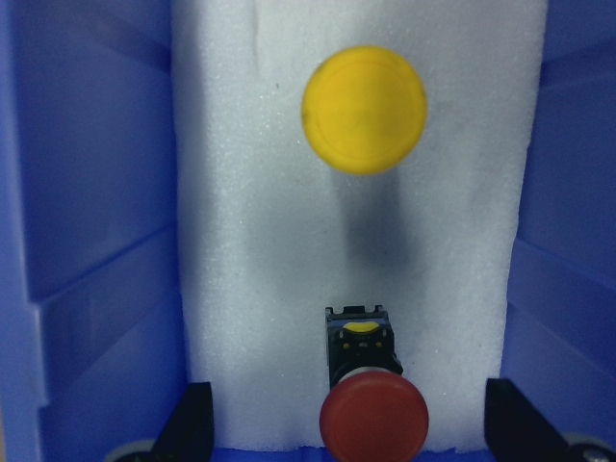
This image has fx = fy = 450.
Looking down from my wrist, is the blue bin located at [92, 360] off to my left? yes
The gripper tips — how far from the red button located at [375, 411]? That's about 13mm.
